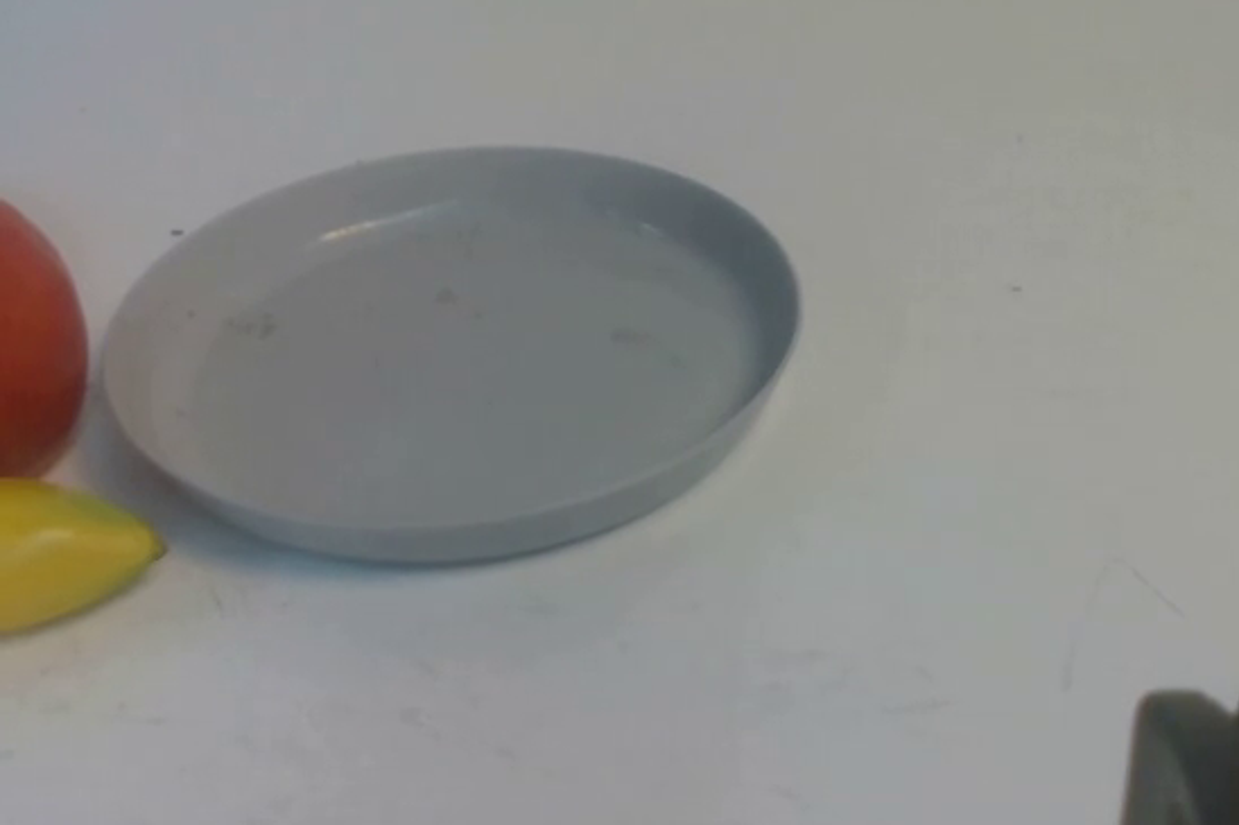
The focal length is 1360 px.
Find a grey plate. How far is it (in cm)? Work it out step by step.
Location: (699, 412)
Opposite edges: (102, 355), (785, 355)
Size in pixels = 785 − 102 = 683 px
Real size ≈ 18.1 cm
Distance from the camera = focal length × real size / size in pixels = 1360 × 18.1 / 683 = 36.0 cm
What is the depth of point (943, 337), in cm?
38.8
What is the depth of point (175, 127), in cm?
48.5
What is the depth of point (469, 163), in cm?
42.9
